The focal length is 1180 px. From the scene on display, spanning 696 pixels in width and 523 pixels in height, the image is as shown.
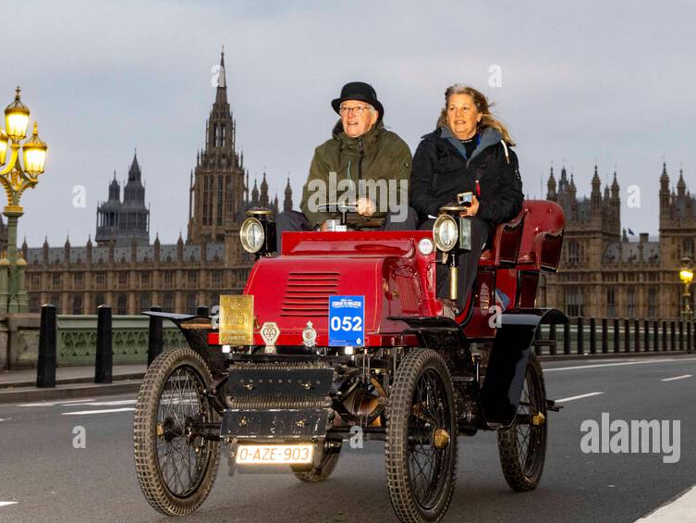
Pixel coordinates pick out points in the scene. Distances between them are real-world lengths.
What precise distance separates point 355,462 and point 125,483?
6.48 feet

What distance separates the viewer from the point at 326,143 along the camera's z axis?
7.09 m

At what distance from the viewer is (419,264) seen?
6.36 metres

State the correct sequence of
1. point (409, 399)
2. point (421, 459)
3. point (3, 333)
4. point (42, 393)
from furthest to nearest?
1. point (3, 333)
2. point (42, 393)
3. point (421, 459)
4. point (409, 399)

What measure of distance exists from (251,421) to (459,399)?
1427mm

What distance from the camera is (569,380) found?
19540 mm

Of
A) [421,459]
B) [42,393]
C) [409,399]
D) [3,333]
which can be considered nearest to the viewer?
[409,399]

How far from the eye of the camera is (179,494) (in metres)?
6.07

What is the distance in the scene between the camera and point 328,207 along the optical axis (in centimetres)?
682

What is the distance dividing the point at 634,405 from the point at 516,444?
7.22m

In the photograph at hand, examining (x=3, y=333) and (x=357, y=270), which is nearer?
(x=357, y=270)

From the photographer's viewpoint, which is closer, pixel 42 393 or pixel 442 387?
pixel 442 387

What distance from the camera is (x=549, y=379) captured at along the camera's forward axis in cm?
1981

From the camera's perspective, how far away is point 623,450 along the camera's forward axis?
9.11 meters

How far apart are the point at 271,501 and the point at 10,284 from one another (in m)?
17.9

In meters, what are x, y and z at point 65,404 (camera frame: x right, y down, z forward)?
(-3.59, 1.81, 15.10)

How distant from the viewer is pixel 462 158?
23.6ft

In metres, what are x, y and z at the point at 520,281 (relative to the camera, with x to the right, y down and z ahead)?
(1.10, 0.13, 7.50)

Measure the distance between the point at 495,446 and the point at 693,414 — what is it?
3628 mm

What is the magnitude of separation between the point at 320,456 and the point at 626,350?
36.3m

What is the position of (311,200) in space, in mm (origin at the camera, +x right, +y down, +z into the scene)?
(-220, -364, 7044)

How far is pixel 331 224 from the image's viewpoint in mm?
6596
